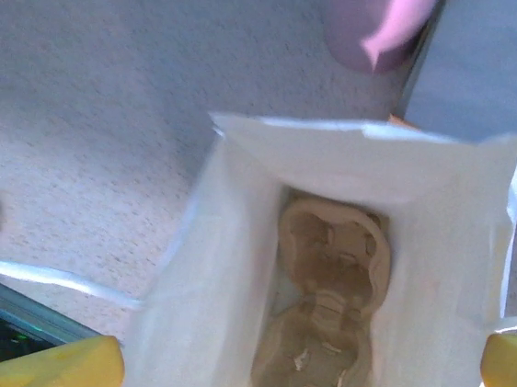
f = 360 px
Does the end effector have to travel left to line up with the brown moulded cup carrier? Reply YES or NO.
NO
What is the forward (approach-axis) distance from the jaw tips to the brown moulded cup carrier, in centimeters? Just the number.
18
